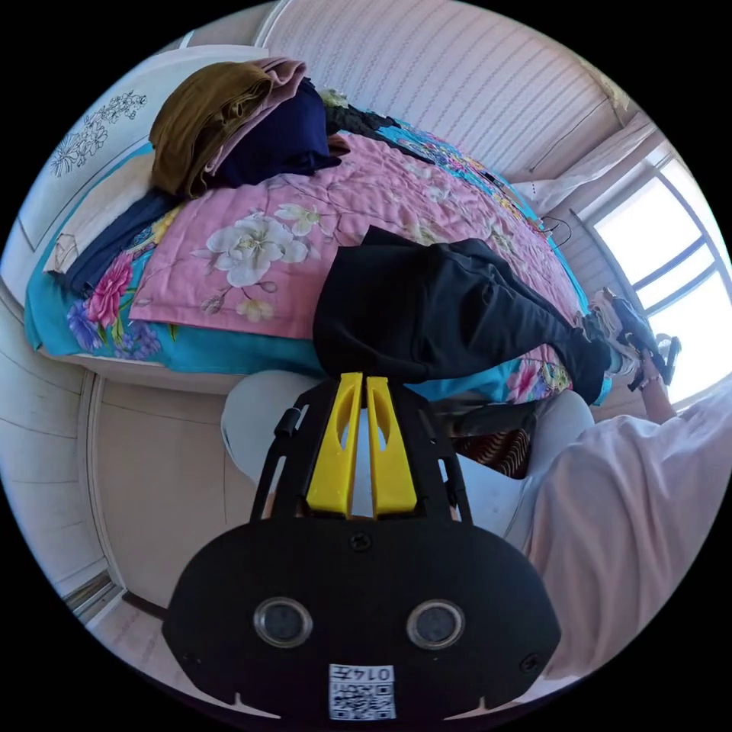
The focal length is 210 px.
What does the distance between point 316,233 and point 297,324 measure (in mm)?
152

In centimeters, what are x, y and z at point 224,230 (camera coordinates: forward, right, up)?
(23.0, -21.2, 20.8)

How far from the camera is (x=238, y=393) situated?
0.814ft

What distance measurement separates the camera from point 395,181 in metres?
0.441

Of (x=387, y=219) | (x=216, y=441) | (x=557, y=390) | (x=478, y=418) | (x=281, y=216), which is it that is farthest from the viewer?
(x=478, y=418)

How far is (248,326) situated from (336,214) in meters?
0.245

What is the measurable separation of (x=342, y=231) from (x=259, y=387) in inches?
10.75

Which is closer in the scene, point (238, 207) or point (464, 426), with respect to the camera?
point (238, 207)

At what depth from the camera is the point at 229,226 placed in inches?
9.20

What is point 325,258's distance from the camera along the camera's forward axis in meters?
0.282

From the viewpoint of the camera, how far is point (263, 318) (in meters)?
0.251

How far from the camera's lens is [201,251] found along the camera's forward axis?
21.5 cm

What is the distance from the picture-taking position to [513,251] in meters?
0.596

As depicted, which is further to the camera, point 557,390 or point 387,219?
point 557,390

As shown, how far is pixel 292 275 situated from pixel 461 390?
1.078ft

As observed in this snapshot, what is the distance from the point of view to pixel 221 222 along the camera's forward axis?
0.754ft

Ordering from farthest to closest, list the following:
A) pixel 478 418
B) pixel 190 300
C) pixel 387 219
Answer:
1. pixel 478 418
2. pixel 387 219
3. pixel 190 300

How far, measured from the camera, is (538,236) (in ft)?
3.117

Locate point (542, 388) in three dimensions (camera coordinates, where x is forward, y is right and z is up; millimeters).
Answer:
(499, 495, -43)

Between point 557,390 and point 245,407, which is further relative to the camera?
point 557,390

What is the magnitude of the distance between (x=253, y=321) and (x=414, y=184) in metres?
0.611

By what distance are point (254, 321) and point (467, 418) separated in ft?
3.029

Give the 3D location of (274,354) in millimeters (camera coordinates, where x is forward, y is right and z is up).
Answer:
(274, -129, 25)
